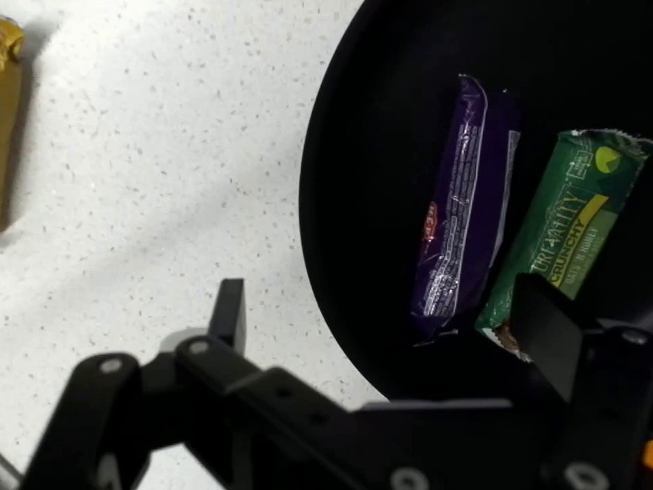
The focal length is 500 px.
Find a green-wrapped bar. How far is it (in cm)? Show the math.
Pixel: (569, 212)
Edges: (527, 212), (598, 255)
Size in the image = sqrt((598 - 527)^2 + (255 - 212)^2) = 83 px
Physical size: about 4.3 cm
Distance = focal length * physical size / size in the image = 500 * 4.3 / 83 = 25.9 cm
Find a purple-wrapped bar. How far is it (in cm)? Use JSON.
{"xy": [460, 212], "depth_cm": 25.2}
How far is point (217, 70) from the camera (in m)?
0.26
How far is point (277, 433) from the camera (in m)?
0.08
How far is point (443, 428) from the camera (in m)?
0.09
